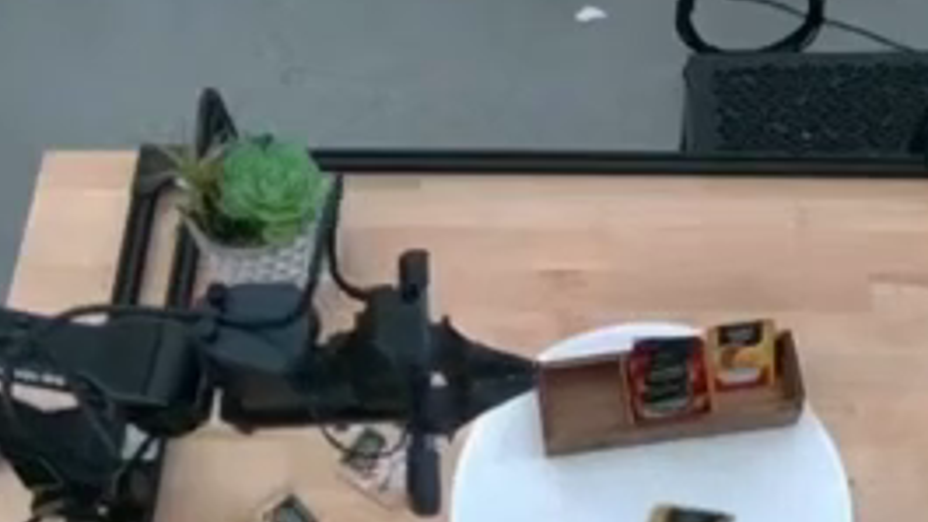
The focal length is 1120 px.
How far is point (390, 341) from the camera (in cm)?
68.9
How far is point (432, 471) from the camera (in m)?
0.71
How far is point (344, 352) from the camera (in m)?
0.74
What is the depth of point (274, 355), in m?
0.66
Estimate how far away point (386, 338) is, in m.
0.69
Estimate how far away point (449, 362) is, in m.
0.77
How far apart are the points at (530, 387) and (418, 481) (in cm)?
10.9
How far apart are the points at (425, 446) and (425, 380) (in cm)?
6.3
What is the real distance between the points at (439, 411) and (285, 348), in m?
0.12
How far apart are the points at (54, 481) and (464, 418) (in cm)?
36.3
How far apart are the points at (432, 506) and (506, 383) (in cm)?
9.9
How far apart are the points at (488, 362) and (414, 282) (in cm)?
7.5
